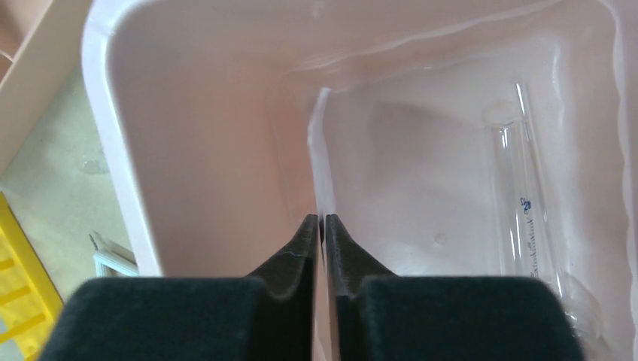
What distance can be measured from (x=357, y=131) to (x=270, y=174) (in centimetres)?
6.6

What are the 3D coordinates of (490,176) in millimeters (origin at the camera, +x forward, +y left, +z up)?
(208, -105, 6)

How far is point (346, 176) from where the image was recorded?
230 millimetres

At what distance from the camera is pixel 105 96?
104mm

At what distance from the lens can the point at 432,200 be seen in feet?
0.724

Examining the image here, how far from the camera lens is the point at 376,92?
0.702ft

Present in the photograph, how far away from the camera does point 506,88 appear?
195 millimetres

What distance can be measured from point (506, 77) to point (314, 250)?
16.9 centimetres

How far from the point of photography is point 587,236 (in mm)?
193

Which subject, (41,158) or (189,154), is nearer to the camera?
(189,154)

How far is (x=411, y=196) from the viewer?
224mm

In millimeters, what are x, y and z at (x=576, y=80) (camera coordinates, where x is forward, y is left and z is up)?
(184, -144, 61)

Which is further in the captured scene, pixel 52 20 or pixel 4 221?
pixel 4 221

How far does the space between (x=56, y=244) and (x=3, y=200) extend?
73 mm

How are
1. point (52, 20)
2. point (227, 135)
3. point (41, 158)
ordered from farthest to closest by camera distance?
point (41, 158) → point (52, 20) → point (227, 135)

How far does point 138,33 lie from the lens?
4.08 inches

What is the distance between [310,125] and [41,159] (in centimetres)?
27.8

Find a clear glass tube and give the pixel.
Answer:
[527,204]
